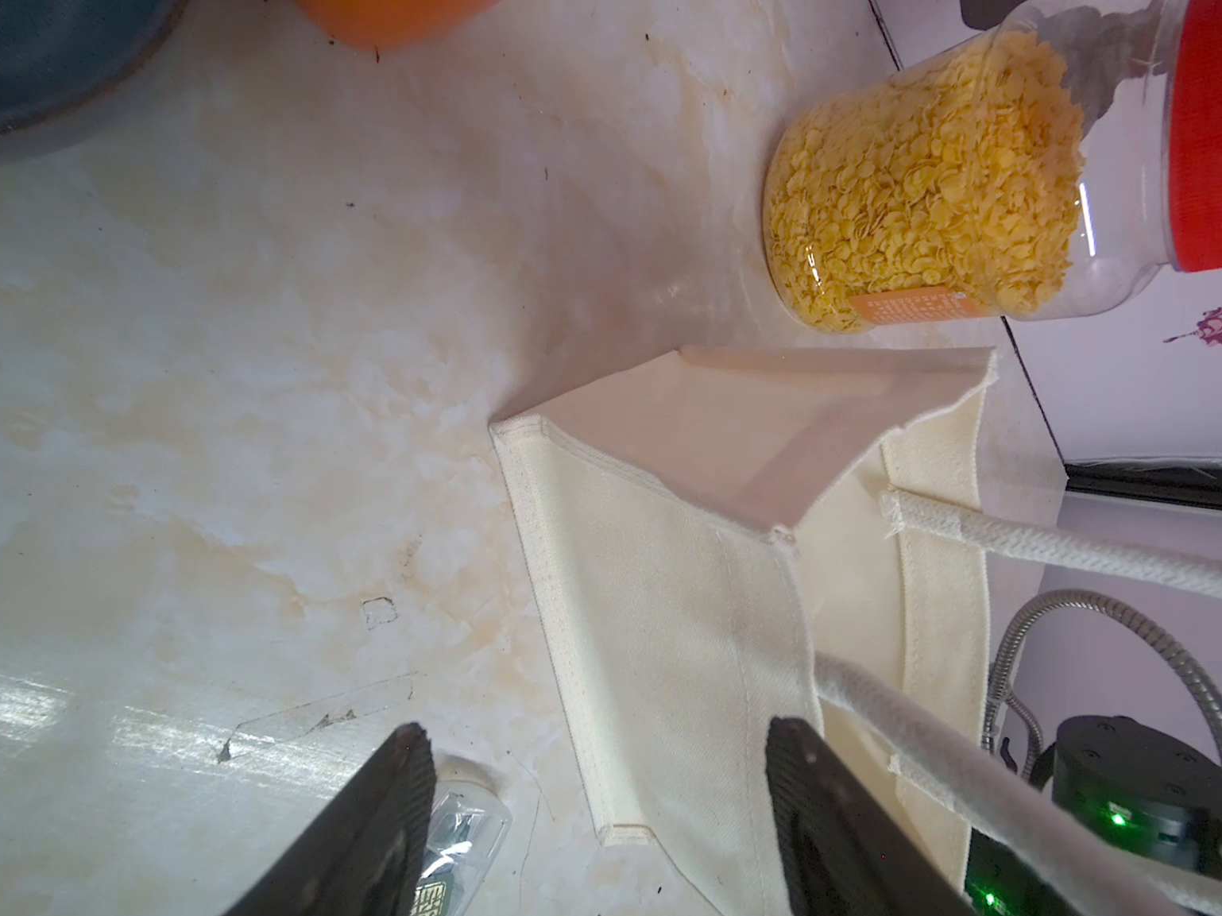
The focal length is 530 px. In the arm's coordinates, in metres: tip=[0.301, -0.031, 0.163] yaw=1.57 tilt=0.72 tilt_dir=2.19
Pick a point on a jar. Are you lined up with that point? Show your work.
Jar: pixel (1073, 156)
Where the gripper would land, going straight down: (376, 570)
Gap right in the picture ≈ 0.248 m
Gap up in the picture ≈ 0.160 m
Picture right, in the arm's axes = (cos(yaw), sin(yaw)) = (cos(1.57), sin(1.57)) = (0.001, 1.000)
Picture up, in the arm's axes = (-sin(yaw), cos(yaw)) = (-1.000, 0.001)
Move = gap right · picture right + gap up · picture up = 0.248 · (0.001, 1.000) + 0.160 · (-1.000, 0.001) = (-0.160, 0.248) m
Goal = tip + move = (0.301, -0.031) + (-0.160, 0.248) = (0.141, 0.217) m
Distance to move = √((-0.160)² + 0.248²) = 0.295 m
Lined up (within 0.02 m)? 0.295 ≥ 0.02, so no
